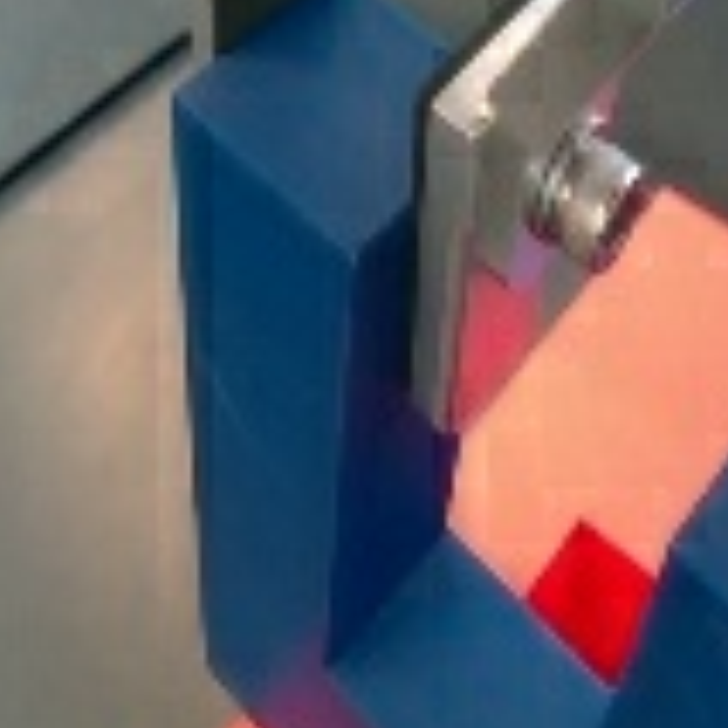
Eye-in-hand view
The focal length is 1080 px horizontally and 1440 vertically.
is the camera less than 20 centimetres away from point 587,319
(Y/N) N
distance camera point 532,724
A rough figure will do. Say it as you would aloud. seventeen centimetres
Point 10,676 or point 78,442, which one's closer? point 10,676
